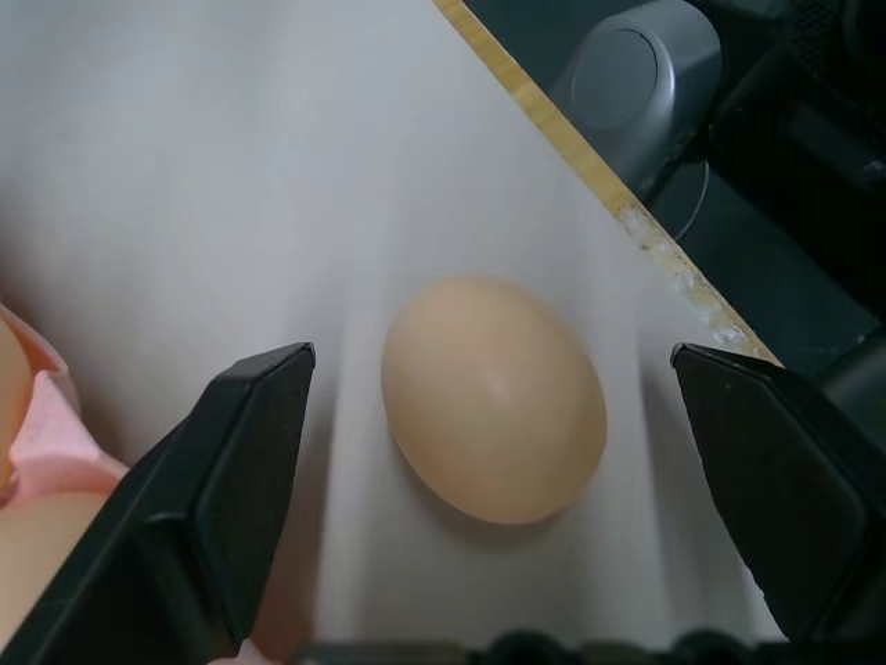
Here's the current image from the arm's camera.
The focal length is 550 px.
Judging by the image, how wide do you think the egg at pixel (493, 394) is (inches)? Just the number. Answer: 1.4
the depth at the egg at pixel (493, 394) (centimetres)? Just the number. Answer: 8.3
